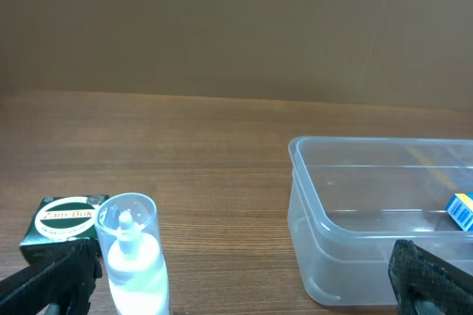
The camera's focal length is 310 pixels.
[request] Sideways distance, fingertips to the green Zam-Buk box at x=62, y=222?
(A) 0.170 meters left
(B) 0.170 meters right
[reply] A
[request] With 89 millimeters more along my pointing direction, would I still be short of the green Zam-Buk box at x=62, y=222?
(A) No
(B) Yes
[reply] B
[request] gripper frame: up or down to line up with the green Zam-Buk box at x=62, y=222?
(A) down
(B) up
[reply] A
